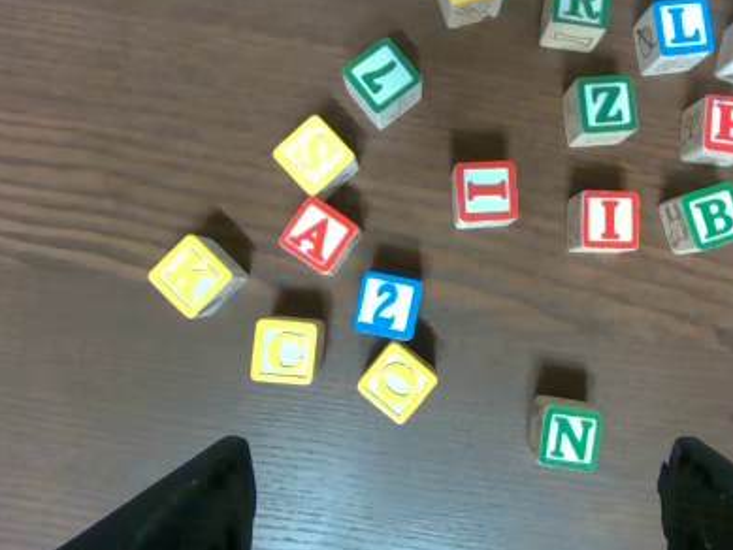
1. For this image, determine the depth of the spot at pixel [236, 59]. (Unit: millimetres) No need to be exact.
344 millimetres or so.
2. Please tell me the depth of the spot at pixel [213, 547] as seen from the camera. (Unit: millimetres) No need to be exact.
The camera is 89 millimetres from the spot at pixel [213, 547].
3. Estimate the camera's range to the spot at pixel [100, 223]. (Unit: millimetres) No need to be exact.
About 347 millimetres.
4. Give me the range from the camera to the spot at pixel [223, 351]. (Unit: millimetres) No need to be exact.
I'd estimate 340 millimetres.
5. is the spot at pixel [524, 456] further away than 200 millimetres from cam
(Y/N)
Y.
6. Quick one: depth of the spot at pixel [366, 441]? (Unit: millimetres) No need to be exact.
Approximately 333 millimetres.
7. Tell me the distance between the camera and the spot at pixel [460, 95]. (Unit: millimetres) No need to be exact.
Looks like 335 millimetres.
